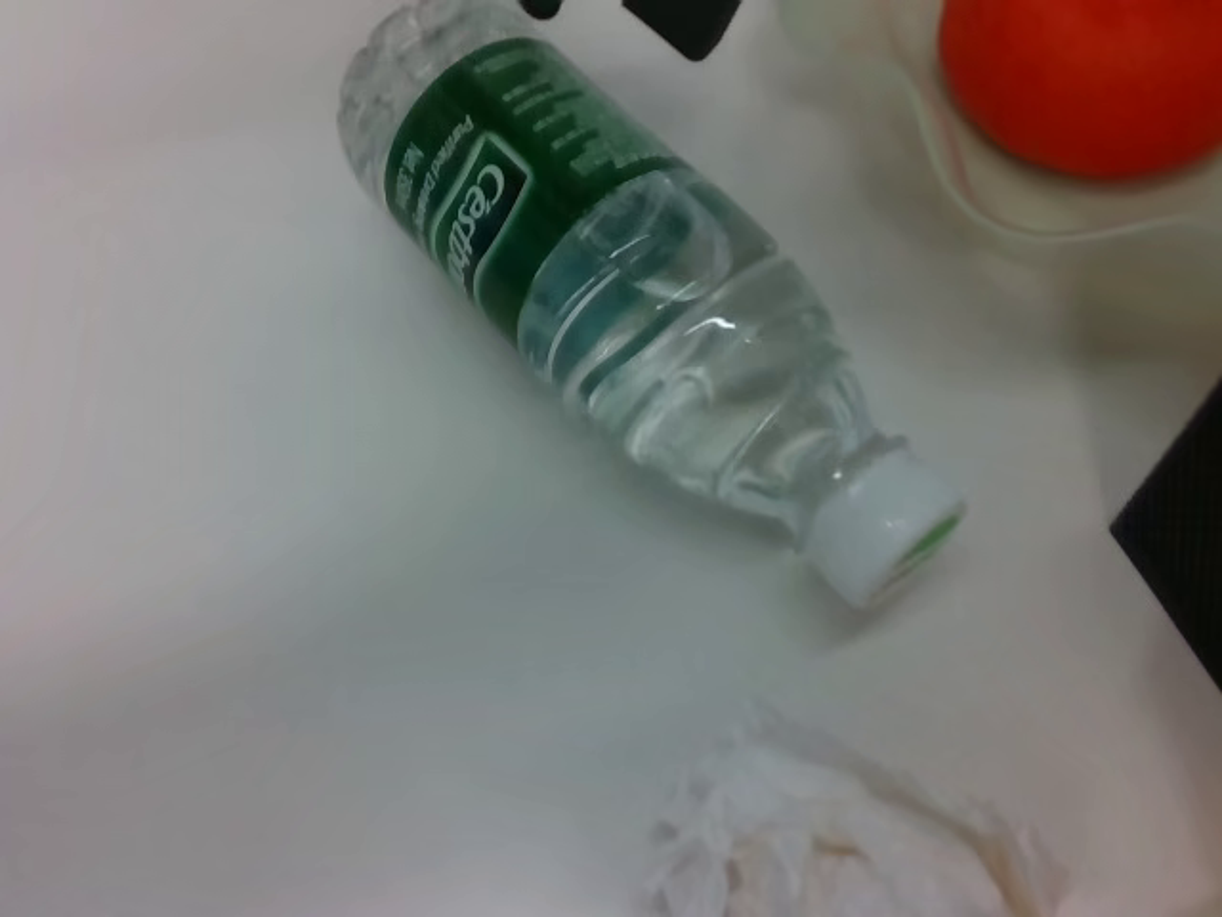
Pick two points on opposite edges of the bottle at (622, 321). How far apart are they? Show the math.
Real size: about 5.7 cm
Edges: (553, 391), (738, 206)
Apparent size = sqrt((738 - 553)^2 + (391 - 206)^2) = 262 px
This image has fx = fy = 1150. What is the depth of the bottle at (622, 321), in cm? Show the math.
Depth = focal length * real size / apparent size = 1150 * 5.7 / 262 = 25.0 cm
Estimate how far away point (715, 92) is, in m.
0.342
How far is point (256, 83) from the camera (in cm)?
34.9
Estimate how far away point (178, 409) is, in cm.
29.1
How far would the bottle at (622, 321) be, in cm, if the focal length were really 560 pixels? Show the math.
Depth = focal length * real size / apparent size = 560 * 5.7 / 262 = 12.2 cm
